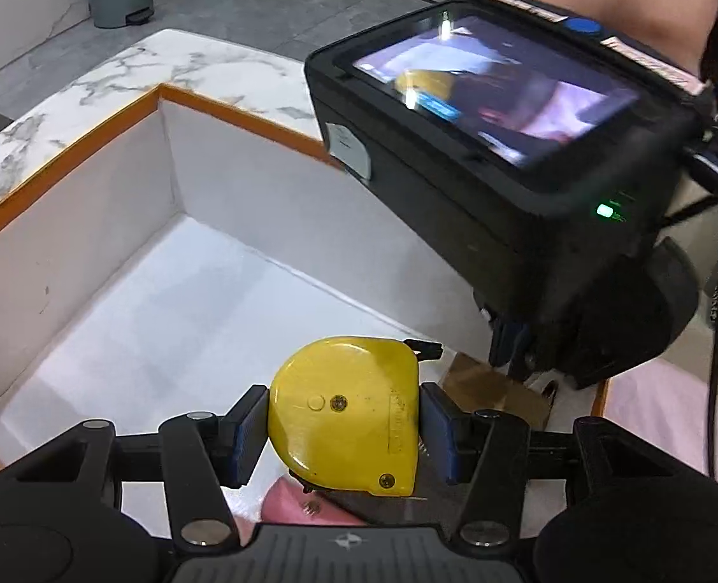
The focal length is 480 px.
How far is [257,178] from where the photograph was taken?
259 millimetres

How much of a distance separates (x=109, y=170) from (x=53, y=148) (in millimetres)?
186

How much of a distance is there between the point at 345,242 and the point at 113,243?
0.15 meters

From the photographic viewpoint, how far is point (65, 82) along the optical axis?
1.11 m

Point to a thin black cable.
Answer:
(717, 365)

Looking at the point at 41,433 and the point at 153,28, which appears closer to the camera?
the point at 41,433

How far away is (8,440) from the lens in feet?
0.65

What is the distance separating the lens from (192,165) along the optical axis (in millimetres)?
272

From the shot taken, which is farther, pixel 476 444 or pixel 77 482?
pixel 476 444

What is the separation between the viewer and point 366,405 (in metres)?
0.13

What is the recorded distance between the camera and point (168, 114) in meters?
0.25

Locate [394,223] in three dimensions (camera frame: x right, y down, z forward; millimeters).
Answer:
(18, -35, 243)

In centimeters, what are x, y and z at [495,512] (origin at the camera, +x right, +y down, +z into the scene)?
(2.1, 3.4, 6.5)

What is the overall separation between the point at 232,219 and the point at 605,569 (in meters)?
0.29

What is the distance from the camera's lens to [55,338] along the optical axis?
0.26 metres

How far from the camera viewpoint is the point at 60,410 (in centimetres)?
23.0

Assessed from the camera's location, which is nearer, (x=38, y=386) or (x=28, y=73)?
(x=38, y=386)

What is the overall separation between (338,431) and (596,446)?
0.226 ft
